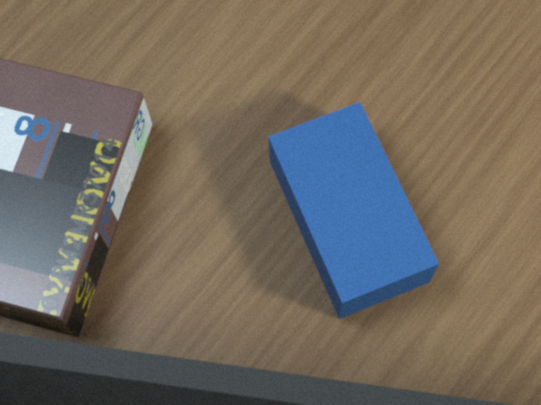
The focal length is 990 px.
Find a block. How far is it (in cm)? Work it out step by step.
Position in the image: (351, 210)
Edge pixels: (313, 119), (391, 297)
Apparent span = √((391 - 313)² + (297 - 119)²) = 194 px
Actual span ≈ 7.0 cm
Distance = focal length · actual span / apparent span = 990 · 7.0 / 194 = 35.7 cm
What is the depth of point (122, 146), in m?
0.353
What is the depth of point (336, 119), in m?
0.360
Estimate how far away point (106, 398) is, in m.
0.273
